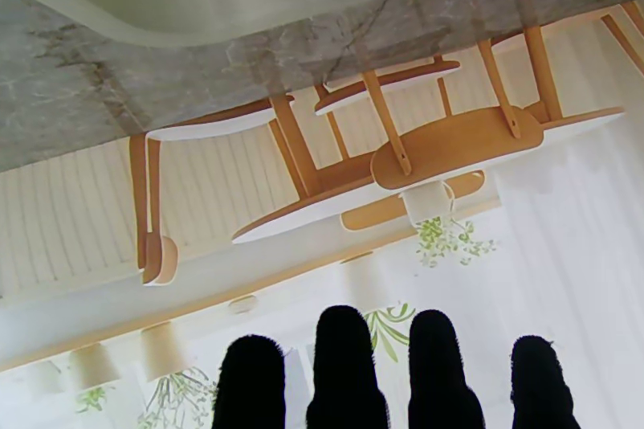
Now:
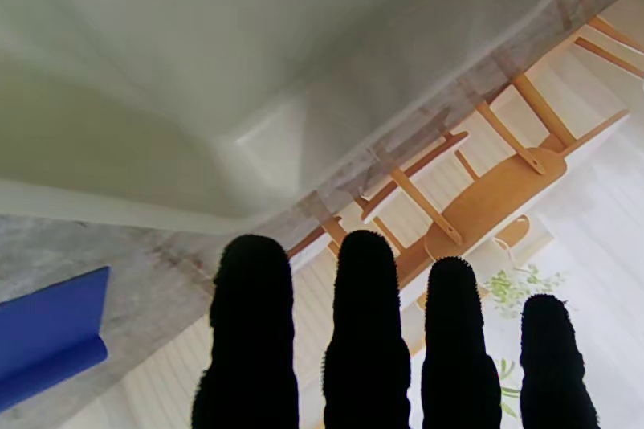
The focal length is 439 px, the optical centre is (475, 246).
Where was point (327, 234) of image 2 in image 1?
[272, 110]
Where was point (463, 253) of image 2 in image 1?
[407, 185]
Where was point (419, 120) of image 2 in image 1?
[410, 26]
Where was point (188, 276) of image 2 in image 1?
[86, 87]
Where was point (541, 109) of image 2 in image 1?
[541, 72]
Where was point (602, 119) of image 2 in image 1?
[596, 107]
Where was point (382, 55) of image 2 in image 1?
out of view
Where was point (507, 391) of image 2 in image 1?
[397, 335]
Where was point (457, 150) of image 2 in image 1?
[441, 78]
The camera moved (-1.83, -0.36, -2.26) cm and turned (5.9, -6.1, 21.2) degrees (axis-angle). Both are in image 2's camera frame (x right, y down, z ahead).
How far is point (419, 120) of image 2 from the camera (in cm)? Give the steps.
Same point in image 1: (410, 26)
Lens distortion: small
Without the rotation = (410, 26) rotated by (-5.9, 6.1, -21.2) degrees = (395, 110)
Parallax in x = 395 - 419 = -24 px
Pixels from centre = 395 - 475 = -80 px
Depth = (focal length * move right - pixels from centre * move ahead) / parallax = (439 * (-1.83) - (-80) * (-2.26)) / (-24) = (-803.37 - 180.8) / (-24) = -984.17 / (-24) = 41.0 cm
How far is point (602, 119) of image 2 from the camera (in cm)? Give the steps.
Same point in image 1: (596, 107)
Lens distortion: small
Without the rotation = (596, 107) rotated by (-5.9, 6.1, -21.2) degrees = (591, 109)
Parallax in x = 591 - 602 = -11 px
Pixels from centre = 591 - 475 = 116 px
Depth = (focal length * move right - pixels from centre * move ahead) / parallax = (439 * (-1.83) - 116 * (-2.26)) / (-11) = (-803.37 - (-262.16)) / (-11) = -541.21 / (-11) = 49.2 cm
